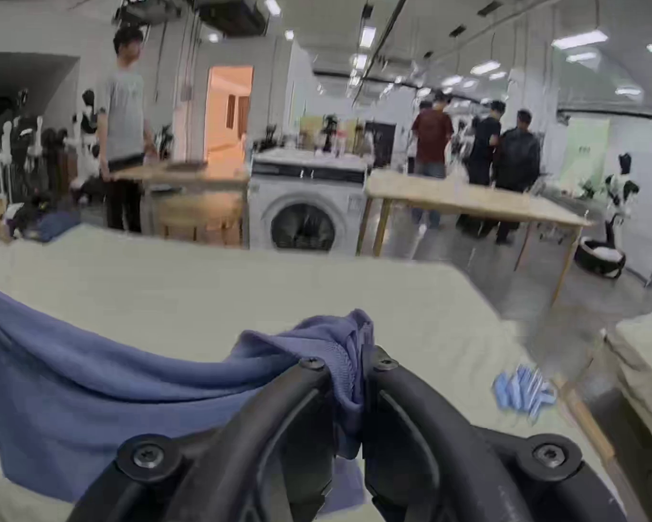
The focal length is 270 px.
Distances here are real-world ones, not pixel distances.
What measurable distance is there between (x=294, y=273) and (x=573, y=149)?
16.935 feet

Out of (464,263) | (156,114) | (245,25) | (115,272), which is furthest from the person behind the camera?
(156,114)

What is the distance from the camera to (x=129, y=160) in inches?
57.23

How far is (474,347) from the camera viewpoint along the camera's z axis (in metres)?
0.60

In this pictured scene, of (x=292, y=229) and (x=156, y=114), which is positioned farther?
(x=156, y=114)

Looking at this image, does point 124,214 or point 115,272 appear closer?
point 115,272

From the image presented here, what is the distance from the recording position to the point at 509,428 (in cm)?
38.8

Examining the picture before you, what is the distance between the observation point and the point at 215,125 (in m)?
5.71

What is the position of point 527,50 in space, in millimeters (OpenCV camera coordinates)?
(4367, -4500, 3528)

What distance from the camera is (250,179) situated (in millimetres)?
1295

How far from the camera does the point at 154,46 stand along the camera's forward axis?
3.91 metres

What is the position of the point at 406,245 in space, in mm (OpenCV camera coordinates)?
(838, -155, 2730)

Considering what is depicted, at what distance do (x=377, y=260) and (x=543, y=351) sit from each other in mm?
1325

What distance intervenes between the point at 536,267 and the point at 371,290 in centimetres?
264.3

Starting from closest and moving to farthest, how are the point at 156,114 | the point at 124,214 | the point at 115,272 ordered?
1. the point at 115,272
2. the point at 124,214
3. the point at 156,114

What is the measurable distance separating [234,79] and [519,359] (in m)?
6.91

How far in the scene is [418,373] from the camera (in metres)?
0.54

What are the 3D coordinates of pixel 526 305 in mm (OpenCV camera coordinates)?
(1557, 395, 1733)

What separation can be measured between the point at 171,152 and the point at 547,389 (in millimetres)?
4417

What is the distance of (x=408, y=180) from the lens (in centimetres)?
175.1

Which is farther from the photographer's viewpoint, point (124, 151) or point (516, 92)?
point (516, 92)

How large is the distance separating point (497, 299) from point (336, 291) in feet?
5.43

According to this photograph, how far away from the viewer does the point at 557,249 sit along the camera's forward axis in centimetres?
290.3
